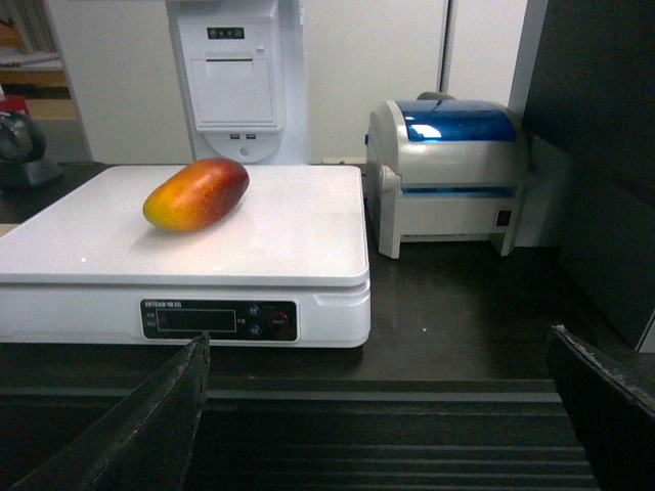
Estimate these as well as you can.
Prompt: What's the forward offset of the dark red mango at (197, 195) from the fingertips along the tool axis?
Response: About 0.274 m, forward only.

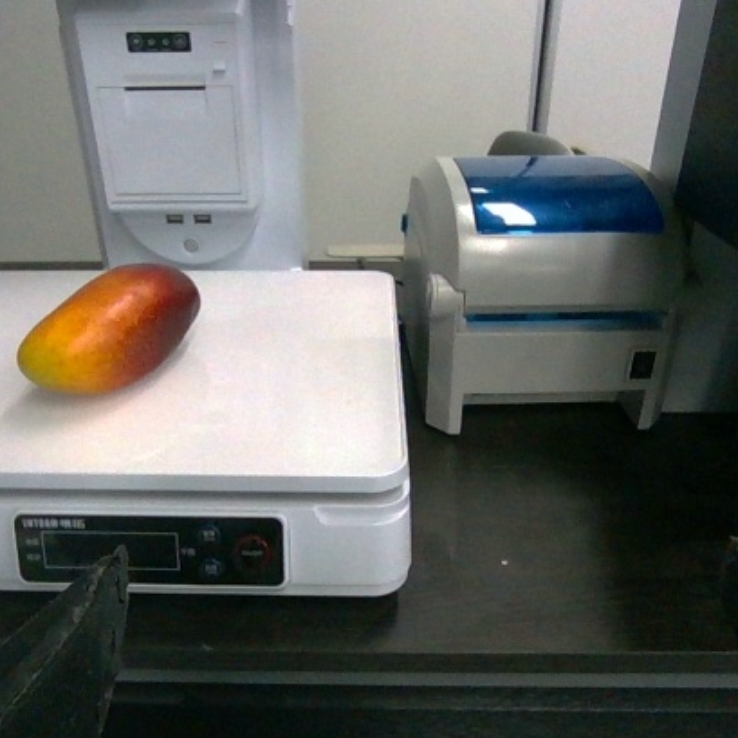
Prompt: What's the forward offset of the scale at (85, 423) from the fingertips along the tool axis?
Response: About 0.249 m, forward only.

